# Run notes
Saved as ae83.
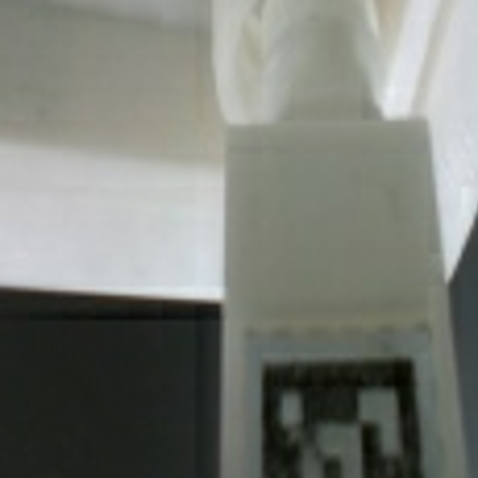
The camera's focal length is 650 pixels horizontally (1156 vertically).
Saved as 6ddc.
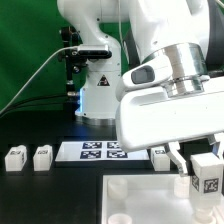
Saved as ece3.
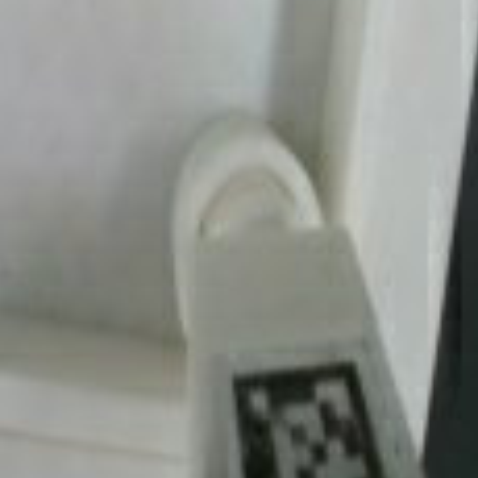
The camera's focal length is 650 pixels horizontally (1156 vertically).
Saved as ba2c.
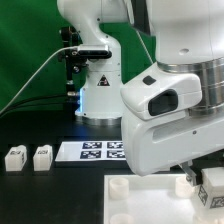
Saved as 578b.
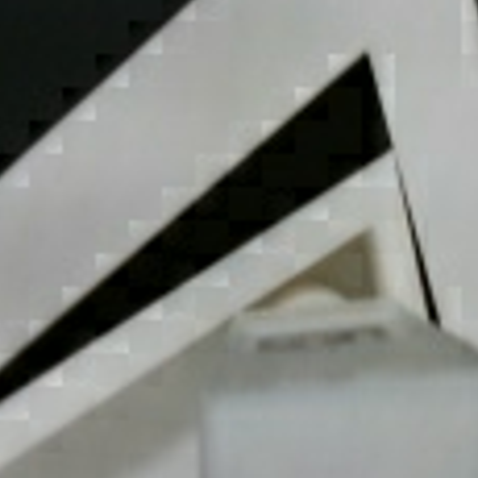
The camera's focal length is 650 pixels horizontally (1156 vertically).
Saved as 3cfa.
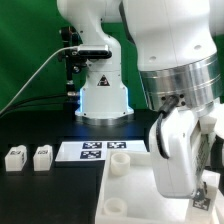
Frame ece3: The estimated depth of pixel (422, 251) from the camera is 5.8 inches.
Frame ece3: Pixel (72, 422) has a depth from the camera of 5.5 inches.
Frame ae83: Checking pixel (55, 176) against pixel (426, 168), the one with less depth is pixel (426, 168).
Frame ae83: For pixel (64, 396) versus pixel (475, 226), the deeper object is pixel (64, 396).
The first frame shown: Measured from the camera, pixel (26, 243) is 5.9 inches away.
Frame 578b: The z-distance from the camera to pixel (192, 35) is 5.2 inches.
